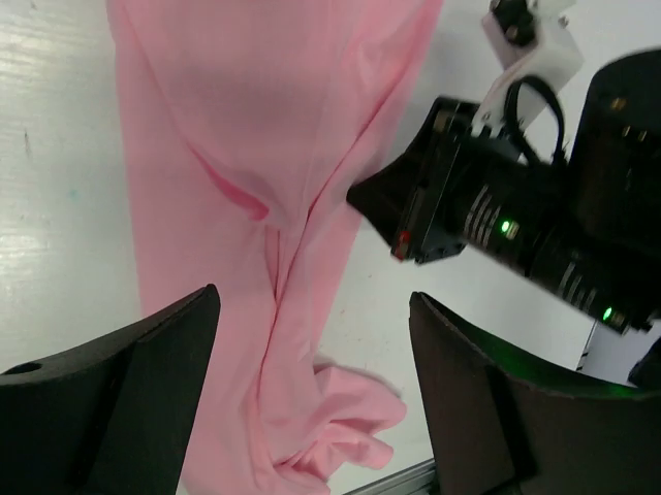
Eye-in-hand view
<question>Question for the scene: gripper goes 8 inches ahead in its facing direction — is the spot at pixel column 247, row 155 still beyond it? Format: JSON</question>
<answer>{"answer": false}</answer>
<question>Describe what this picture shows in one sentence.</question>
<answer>A piece of pink fabric lies folded and rumpled on a pale surface, with dark gripper jaws in the foreground and black robotic equipment at the right.</answer>
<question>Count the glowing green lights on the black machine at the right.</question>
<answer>Two green lights</answer>
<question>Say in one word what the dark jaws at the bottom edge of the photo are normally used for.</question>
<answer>Gripping</answer>
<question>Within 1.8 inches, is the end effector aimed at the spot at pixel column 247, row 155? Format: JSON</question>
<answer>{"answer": false}</answer>
